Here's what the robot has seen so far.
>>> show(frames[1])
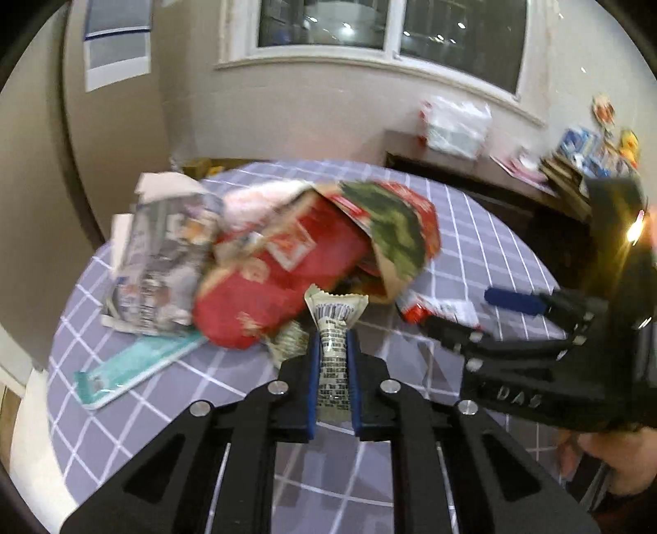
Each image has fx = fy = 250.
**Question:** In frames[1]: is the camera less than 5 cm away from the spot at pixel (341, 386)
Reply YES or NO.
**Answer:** NO

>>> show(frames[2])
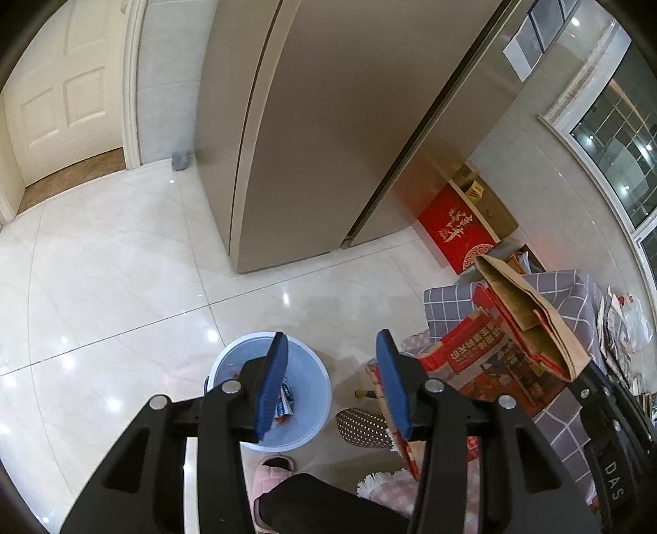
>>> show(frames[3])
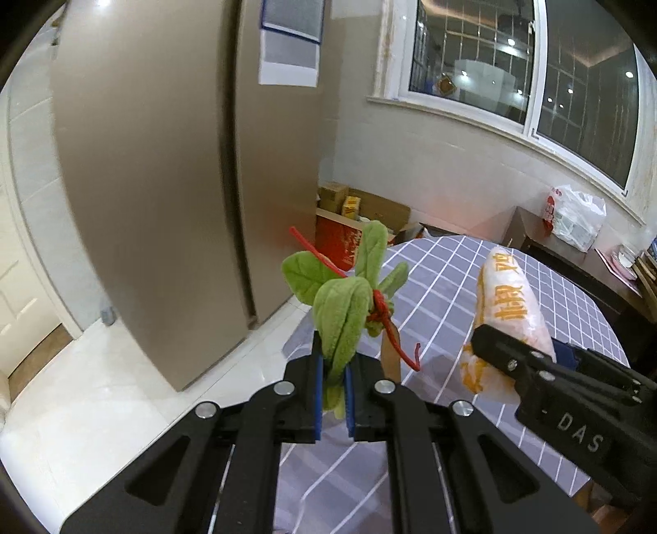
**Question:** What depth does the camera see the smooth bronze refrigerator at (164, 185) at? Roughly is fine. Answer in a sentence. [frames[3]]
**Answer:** It's 47 cm away.

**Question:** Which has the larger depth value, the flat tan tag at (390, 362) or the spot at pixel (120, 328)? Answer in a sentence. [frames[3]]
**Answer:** The spot at pixel (120, 328) is farther.

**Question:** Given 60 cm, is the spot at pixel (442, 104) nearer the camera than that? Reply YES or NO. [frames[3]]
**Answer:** NO

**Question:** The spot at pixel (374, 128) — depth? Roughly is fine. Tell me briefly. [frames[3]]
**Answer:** Somewhere near 112 cm.

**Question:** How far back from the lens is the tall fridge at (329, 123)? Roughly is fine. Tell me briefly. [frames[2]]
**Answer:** About 44 cm.

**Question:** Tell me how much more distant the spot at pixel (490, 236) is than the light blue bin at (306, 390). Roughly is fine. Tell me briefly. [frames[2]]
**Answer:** 46 cm farther.

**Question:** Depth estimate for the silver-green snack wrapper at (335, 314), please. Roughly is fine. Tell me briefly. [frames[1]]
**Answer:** 13 cm or so.

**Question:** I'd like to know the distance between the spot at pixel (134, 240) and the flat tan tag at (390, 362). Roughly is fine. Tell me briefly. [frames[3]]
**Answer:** Somewhere around 60 cm.

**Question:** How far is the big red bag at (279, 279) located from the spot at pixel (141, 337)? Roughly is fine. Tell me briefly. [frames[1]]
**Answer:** About 12 cm apart.

